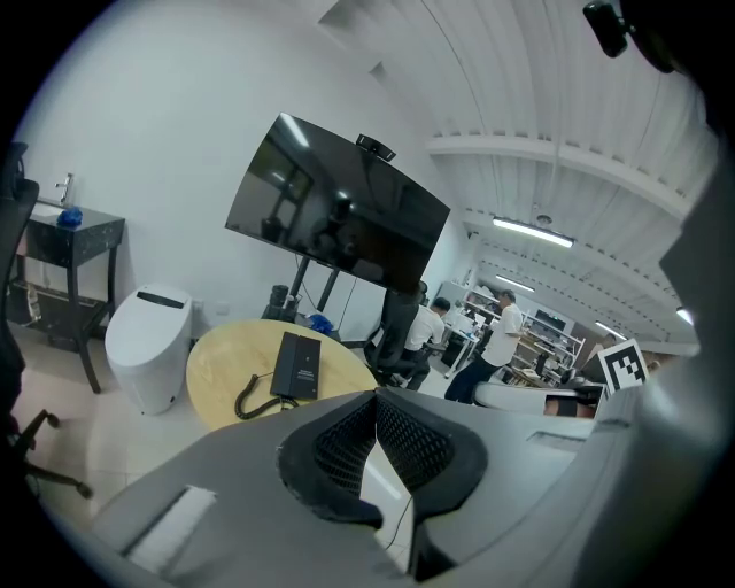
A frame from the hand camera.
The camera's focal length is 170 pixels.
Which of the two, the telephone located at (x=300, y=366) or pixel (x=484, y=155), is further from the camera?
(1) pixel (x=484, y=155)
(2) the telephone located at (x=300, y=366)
1
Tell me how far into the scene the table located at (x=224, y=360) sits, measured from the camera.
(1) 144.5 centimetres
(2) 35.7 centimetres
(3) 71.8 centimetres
2
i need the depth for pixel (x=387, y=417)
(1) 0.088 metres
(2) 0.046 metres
1
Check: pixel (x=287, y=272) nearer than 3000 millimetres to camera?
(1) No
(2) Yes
2
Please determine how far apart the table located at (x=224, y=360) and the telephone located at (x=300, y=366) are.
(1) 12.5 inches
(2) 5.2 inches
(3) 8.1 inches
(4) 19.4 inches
3
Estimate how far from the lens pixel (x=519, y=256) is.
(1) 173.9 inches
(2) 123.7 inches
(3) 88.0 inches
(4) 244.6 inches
2
